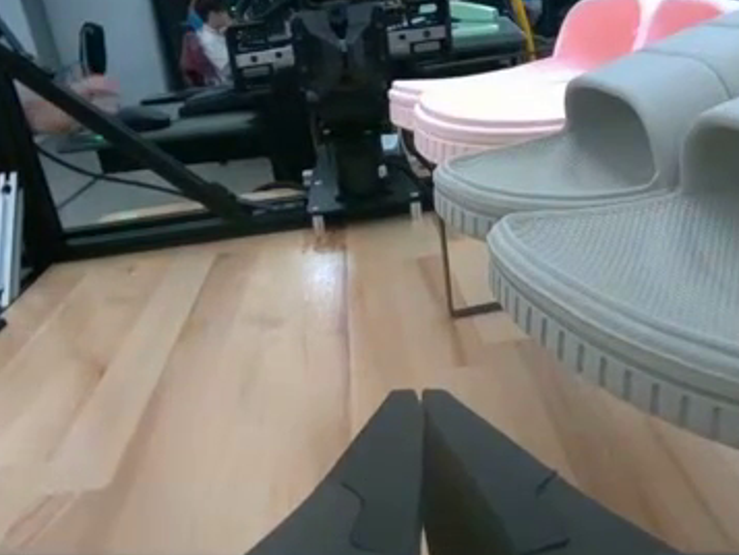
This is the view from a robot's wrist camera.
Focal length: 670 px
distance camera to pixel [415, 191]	728 millimetres.
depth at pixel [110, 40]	4999 millimetres.
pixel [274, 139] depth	1079 millimetres.
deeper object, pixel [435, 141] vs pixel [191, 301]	Pixel [191, 301].
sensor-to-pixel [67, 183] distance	781 millimetres.
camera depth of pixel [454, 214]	207 millimetres.
